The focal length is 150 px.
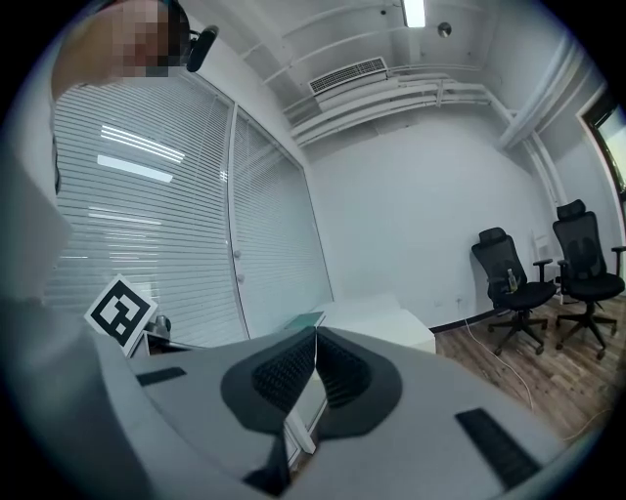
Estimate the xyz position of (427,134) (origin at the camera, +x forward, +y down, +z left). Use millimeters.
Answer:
(1320, -1532, -1455)

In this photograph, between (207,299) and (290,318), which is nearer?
(207,299)

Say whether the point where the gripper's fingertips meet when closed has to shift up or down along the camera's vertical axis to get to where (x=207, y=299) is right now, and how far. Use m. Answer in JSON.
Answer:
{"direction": "down", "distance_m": 0.124}

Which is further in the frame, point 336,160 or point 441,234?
point 336,160

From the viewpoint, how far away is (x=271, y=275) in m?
0.819

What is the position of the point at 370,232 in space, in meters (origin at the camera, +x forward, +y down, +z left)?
(1.551, -0.209, -0.597)

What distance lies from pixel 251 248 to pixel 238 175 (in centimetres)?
44.7

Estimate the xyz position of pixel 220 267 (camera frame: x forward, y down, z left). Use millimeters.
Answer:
(546, 63, 394)

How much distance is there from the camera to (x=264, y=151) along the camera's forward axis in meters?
1.056

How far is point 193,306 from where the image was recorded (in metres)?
0.408

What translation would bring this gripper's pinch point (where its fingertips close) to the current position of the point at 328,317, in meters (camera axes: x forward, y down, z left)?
(0.727, 0.341, -0.081)

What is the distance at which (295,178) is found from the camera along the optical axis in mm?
1501

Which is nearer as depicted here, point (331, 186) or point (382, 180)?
point (382, 180)

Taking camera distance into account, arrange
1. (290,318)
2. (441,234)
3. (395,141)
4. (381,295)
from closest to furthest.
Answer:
(290,318)
(381,295)
(441,234)
(395,141)

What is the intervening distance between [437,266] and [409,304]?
0.512 m

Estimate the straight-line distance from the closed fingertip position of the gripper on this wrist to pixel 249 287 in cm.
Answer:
64.2

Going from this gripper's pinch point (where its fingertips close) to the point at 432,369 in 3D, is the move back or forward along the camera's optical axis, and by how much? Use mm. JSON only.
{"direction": "back", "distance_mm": 62}

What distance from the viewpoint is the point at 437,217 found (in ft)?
4.261

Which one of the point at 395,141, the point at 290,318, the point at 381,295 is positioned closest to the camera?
the point at 290,318

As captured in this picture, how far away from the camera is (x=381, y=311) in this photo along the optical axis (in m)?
0.710

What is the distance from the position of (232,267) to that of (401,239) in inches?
60.84

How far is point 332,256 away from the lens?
5.446 ft

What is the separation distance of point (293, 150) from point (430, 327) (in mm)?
2625

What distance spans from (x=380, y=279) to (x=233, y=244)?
1.422 meters

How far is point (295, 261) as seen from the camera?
3.598ft

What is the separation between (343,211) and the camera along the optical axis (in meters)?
1.669

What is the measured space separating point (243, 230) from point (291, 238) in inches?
18.19
